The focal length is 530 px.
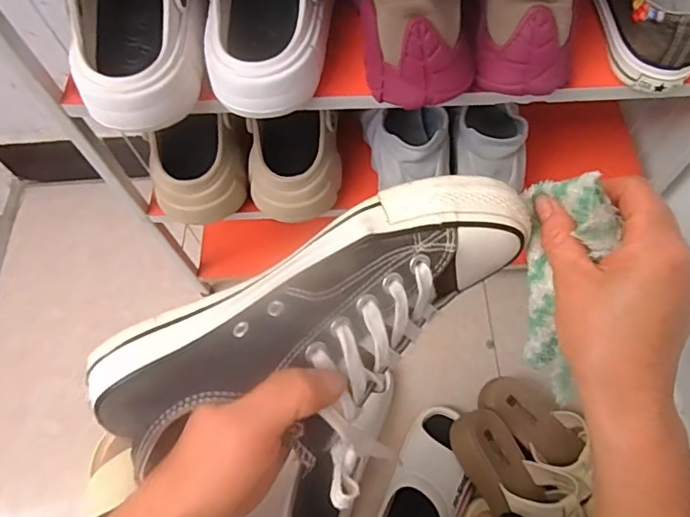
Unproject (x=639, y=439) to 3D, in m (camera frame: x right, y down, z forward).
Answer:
(0.136, 0.083, 0.240)

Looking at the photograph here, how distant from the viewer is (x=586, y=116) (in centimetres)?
65.9

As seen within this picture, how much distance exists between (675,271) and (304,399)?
0.182 m

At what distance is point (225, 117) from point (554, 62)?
13.61 inches

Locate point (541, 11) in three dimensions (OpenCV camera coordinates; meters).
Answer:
(0.150, -0.189, 0.382)

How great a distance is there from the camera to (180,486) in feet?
0.784

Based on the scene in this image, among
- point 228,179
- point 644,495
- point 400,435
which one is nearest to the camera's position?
point 644,495

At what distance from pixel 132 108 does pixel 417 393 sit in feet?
1.873

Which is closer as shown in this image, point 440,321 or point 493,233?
point 493,233

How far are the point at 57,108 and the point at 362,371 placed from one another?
0.375 meters

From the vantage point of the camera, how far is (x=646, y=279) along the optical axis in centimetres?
24.2

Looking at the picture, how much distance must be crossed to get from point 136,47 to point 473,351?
0.611 m

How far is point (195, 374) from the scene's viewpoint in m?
0.253

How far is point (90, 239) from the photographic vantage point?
93.6 cm

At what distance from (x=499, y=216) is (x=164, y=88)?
283 mm

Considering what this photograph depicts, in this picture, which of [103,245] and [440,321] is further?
[103,245]

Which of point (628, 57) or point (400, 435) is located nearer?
point (628, 57)

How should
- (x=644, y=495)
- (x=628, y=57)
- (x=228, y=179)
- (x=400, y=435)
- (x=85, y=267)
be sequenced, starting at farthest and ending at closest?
1. (x=85, y=267)
2. (x=400, y=435)
3. (x=228, y=179)
4. (x=628, y=57)
5. (x=644, y=495)

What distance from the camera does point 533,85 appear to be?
16.27 inches

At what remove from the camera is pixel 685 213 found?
2.028 feet

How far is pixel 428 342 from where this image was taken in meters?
0.801

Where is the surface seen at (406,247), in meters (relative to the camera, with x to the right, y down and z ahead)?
(0.032, -0.006, 0.263)

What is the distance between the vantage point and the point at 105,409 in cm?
26.8
